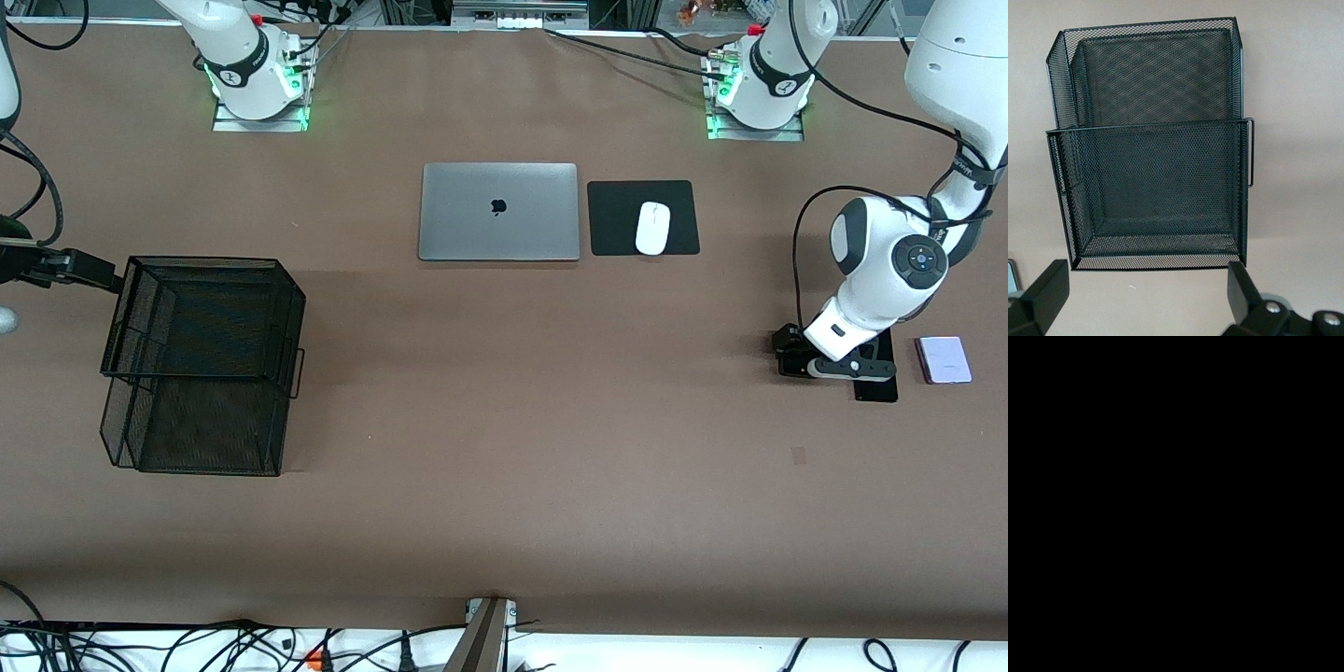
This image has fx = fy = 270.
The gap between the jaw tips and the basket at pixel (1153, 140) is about 33.1 cm.
